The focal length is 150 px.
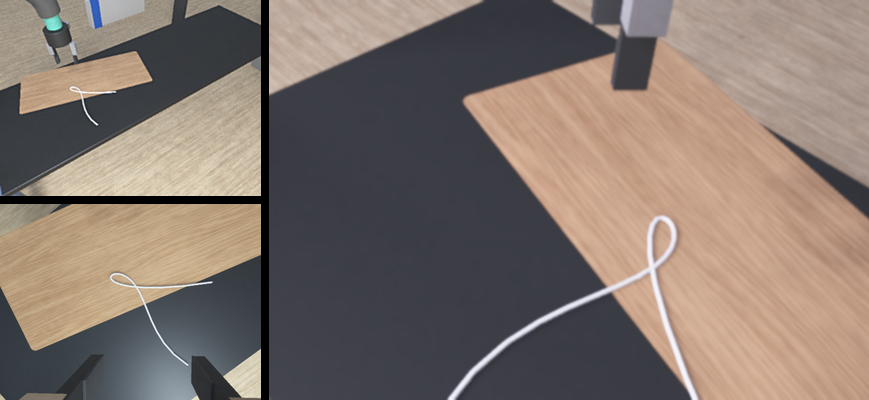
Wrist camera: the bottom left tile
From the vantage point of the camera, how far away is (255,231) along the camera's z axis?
296mm

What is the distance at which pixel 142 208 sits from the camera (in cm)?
31.6

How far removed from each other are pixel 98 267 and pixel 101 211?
0.389ft

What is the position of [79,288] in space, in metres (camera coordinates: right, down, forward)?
(-0.111, -0.029, 0.342)

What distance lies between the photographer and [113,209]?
32.3 cm

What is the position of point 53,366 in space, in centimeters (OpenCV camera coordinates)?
(-17.6, 14.9, 36.2)

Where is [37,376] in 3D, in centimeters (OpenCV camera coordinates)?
(-21.4, 17.4, 36.7)

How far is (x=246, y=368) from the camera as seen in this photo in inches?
39.13

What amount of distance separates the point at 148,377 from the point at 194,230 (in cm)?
34.6

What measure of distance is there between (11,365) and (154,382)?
1.094 ft

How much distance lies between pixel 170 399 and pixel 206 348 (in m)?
0.146

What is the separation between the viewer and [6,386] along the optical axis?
37.6 centimetres

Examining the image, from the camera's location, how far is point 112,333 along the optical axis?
343 mm

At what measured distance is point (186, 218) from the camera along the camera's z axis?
0.309 metres

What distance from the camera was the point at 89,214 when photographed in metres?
0.328

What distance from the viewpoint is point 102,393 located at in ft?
1.167

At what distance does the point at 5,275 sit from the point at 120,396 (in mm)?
376
